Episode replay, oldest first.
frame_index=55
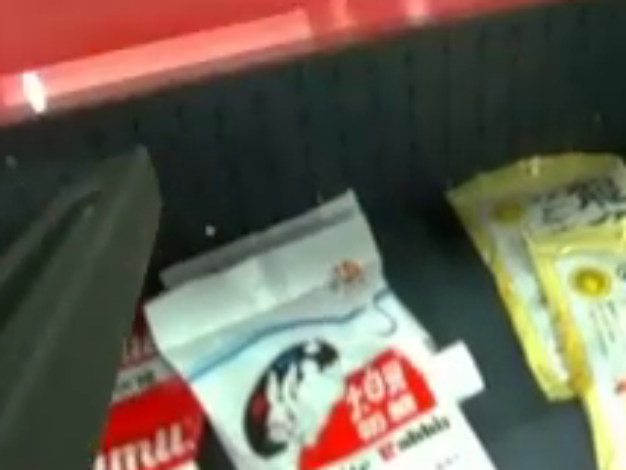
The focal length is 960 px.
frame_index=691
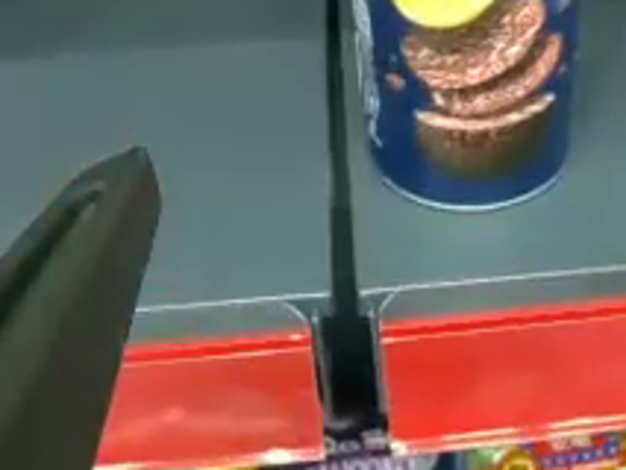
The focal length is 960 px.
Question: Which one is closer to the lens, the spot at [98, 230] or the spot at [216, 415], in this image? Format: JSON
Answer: {"result": "spot at [98, 230]"}

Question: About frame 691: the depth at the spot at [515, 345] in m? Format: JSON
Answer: {"result_m": 0.265}

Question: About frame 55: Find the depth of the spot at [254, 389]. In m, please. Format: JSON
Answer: {"result_m": 0.549}

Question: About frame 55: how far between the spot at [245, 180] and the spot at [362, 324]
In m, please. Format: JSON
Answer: {"result_m": 0.136}

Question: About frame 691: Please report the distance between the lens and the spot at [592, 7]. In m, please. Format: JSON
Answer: {"result_m": 0.367}

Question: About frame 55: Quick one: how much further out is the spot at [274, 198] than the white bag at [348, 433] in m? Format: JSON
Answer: {"result_m": 0.126}

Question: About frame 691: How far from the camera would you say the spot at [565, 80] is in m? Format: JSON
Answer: {"result_m": 0.274}

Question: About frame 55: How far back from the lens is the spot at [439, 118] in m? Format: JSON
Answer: {"result_m": 0.652}

